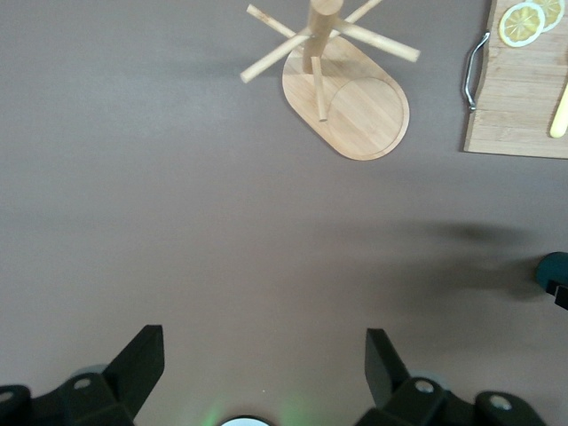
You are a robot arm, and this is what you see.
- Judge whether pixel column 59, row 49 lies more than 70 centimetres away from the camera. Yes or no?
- no
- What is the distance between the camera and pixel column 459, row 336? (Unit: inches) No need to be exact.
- approximately 25 inches
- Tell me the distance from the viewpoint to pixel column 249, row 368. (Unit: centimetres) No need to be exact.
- approximately 66 centimetres
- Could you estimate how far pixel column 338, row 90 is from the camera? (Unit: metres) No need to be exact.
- approximately 0.53 metres
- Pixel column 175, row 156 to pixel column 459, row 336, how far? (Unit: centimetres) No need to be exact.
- approximately 61 centimetres
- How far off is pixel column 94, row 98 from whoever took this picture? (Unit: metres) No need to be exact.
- approximately 0.55 metres
